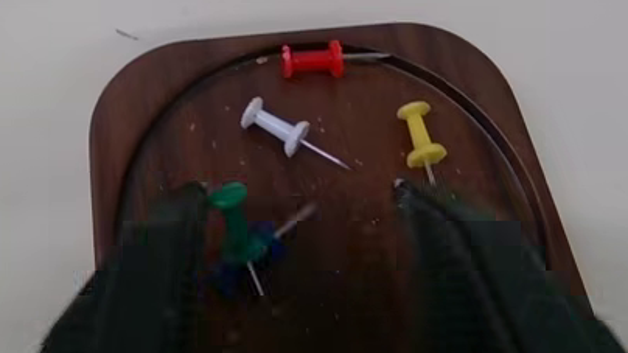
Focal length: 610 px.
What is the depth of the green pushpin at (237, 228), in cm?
12.4
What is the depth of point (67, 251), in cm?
12.8
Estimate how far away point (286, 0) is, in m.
0.160
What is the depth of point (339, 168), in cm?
13.4
